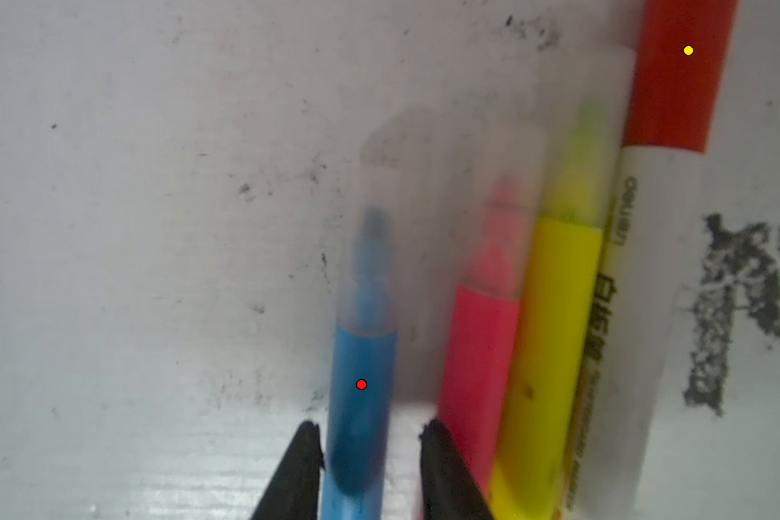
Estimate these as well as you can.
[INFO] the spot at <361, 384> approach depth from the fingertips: 0.6 cm.
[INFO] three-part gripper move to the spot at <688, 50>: Right 6.6 cm, up 7.7 cm and forward 2.6 cm.
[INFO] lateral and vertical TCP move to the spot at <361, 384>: Left 0.1 cm and up 1.0 cm.
